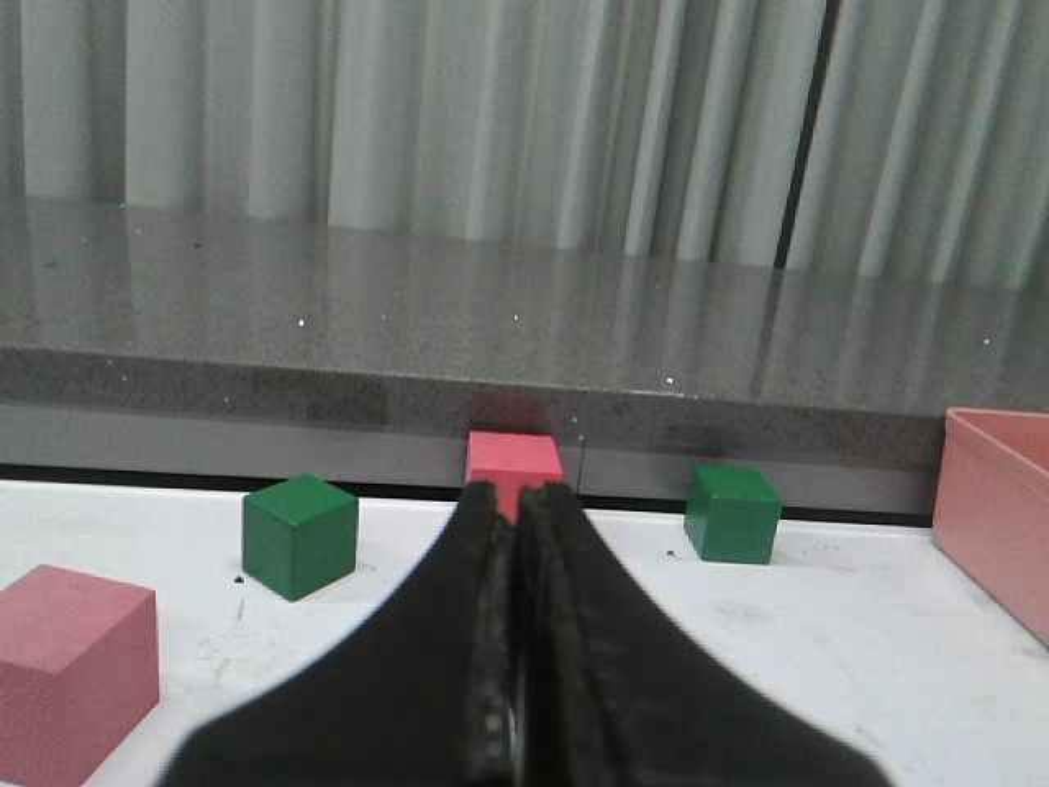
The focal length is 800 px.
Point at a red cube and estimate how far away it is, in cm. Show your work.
Location: (513, 456)
Opposite edges: (464, 472), (560, 480)
Size in pixels = sqrt((560 - 464)**2 + (480 - 472)**2) = 96 px
Actual size ~ 6.2 cm
Depth = focal length * actual size / size in pixels = 800 * 6.2 / 96 = 51.7 cm
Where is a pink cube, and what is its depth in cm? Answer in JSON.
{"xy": [66, 664], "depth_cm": 30.8}
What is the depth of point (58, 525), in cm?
50.9
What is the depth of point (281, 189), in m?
1.14
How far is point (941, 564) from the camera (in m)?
0.58
